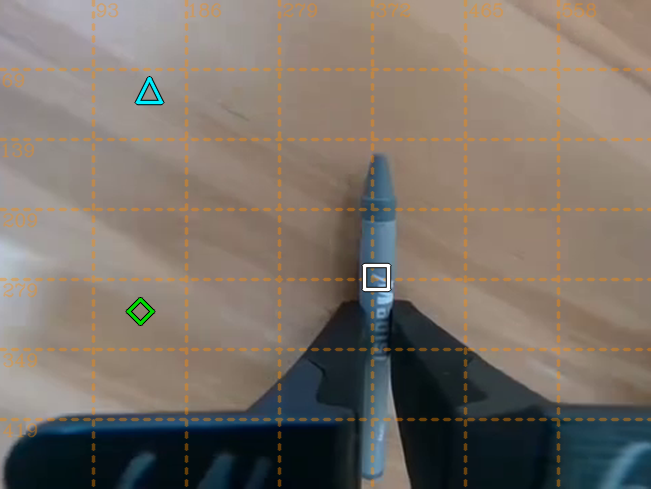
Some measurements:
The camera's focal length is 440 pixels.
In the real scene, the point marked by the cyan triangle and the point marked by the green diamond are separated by 5.4 cm, point to point.
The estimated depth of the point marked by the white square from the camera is 9.9 cm.
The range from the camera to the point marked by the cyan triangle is 9.4 cm.
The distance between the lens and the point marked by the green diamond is 11.2 cm.
